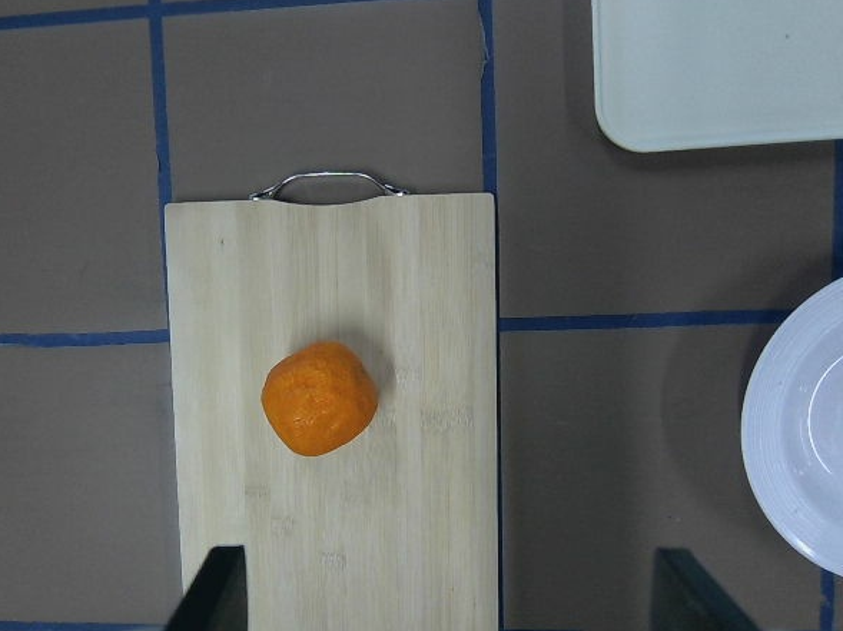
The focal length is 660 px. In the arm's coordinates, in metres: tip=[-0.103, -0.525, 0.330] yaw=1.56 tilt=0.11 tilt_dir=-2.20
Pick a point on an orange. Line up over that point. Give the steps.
Orange: at (321, 399)
Going straight down, the gripper lands at: (449, 392)
Offset right in the picture ≈ -0.081 m
Offset up in the picture ≈ 0.006 m
Picture right, in the arm's axes = (cos(yaw), sin(yaw)) = (cos(1.56), sin(1.56)) = (0.011, 1.000)
Picture up, in the arm's axes = (-sin(yaw), cos(yaw)) = (-1.000, 0.011)
Move = offset right · picture right + offset up · picture up = -0.081 · (0.011, 1.000) + 0.006 · (-1.000, 0.011) = (-0.007, -0.081) m
New position = tip + move = (-0.103, -0.525) + (-0.007, -0.081) = (-0.110, -0.606) m
Length of the move = √((-0.007)² + (-0.081)²) = 0.081 m
Lined up already (within 0.02 m)? 0.081 ≥ 0.02, so no
